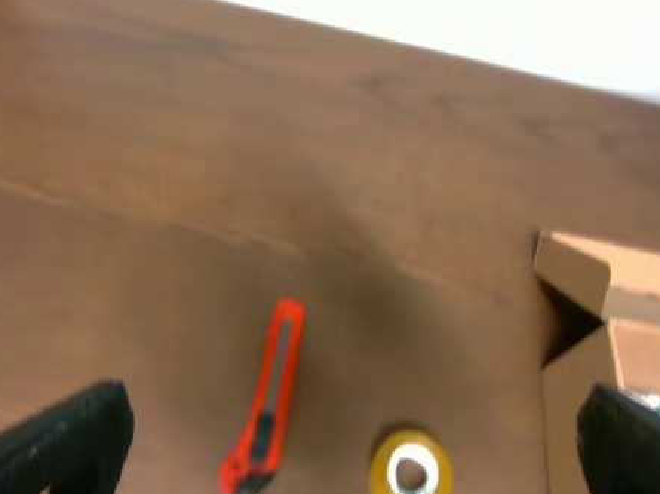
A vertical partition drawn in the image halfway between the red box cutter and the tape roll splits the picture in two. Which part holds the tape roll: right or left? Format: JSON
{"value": "right"}
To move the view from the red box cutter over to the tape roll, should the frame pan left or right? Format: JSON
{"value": "right"}
